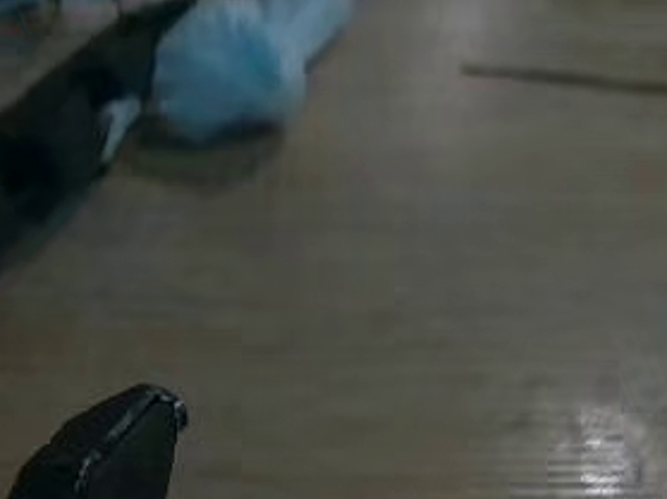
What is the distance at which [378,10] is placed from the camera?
0.449m

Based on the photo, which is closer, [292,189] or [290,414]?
[290,414]

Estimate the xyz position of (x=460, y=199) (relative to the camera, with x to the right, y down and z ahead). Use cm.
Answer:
(4.2, -1.6, 32.3)

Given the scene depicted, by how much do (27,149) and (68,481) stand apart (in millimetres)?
216

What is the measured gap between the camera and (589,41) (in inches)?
17.23

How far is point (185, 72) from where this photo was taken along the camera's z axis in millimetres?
336

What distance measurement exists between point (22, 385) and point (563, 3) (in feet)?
1.088

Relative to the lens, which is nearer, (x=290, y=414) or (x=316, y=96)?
(x=290, y=414)

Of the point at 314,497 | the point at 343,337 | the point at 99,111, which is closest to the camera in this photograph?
the point at 314,497

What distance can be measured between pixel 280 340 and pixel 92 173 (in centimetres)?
9.5

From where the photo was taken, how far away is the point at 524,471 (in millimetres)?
224

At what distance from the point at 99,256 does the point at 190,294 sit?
3.2cm

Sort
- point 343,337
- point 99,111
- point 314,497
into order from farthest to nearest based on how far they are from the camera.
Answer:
point 99,111, point 343,337, point 314,497

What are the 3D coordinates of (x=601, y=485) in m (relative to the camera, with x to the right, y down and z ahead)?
(0.062, 0.054, 0.221)

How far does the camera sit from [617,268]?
29.5 cm

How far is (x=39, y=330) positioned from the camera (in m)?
0.258

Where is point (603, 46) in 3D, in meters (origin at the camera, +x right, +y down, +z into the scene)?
(0.121, -0.090, 0.434)

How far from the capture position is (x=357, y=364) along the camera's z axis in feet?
0.832

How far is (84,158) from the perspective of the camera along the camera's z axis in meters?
0.306

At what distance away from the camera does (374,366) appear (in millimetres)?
253

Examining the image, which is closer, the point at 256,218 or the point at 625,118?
the point at 256,218

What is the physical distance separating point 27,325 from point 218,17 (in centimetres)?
13.5

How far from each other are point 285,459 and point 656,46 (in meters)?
0.299
